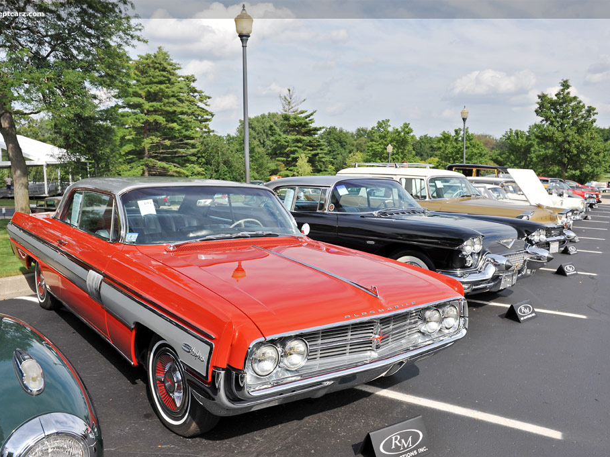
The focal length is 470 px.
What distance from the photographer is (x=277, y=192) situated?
7.51 metres

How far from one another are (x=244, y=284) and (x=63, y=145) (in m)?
11.7

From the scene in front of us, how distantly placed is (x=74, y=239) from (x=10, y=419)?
114 inches

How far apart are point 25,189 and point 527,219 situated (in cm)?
1211

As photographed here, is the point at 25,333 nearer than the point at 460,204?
Yes

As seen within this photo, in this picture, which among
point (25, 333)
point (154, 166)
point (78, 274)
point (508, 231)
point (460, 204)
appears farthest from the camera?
point (154, 166)

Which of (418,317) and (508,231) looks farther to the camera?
(508,231)

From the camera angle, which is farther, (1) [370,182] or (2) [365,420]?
(1) [370,182]

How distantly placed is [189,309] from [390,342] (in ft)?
4.30

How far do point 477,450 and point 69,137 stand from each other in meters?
12.3

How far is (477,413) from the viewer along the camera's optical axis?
3.51 m

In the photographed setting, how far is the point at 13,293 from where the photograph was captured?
645 cm

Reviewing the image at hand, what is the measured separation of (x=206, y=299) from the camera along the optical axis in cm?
266

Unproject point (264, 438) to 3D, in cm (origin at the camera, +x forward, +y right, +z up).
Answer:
(307, -27, -138)

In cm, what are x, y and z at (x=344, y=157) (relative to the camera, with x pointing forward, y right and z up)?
(6827, 579, 1034)

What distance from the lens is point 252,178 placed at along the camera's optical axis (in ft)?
148

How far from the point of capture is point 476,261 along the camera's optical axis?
5684mm

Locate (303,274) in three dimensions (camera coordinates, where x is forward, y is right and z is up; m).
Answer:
(3.20, -0.01, -0.31)

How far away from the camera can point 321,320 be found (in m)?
2.65

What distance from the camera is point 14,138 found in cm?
1184

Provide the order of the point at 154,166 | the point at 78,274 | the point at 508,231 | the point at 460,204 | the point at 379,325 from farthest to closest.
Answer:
1. the point at 154,166
2. the point at 460,204
3. the point at 508,231
4. the point at 78,274
5. the point at 379,325

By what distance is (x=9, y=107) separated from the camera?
1004 centimetres

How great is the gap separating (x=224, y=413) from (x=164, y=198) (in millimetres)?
2008
